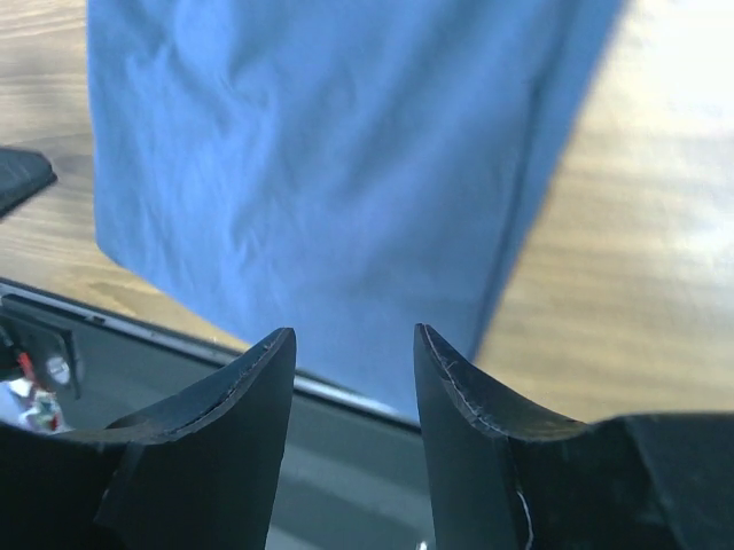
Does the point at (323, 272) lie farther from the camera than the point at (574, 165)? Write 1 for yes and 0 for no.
1
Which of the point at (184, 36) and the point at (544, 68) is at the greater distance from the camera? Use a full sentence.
Ranking the point at (184, 36) and the point at (544, 68) by depth, the farther comes out as the point at (184, 36).
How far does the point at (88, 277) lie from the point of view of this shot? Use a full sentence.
From where the picture was taken, the point at (88, 277) is about 341 millimetres away.
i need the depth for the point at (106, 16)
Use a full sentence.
Along the camera's viewing axis, the point at (106, 16) is 249 millimetres out.
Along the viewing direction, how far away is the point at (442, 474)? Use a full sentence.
In camera coordinates, the point at (442, 474) has a depth of 98 millimetres.
